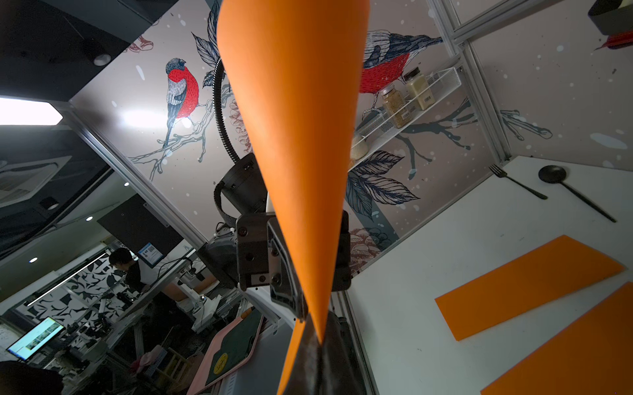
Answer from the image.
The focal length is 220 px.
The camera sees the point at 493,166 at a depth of 75.1 centimetres.
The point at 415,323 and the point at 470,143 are 61.5 centimetres apart.
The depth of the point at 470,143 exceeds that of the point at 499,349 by 39.3 centimetres.
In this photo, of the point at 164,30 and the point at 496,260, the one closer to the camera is the point at 496,260.
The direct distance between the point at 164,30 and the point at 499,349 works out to 104.7 centimetres.
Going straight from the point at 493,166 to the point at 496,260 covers 36.7 centimetres.
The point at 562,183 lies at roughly 56.1 centimetres from the camera.
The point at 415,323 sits 53.3 centimetres from the camera.
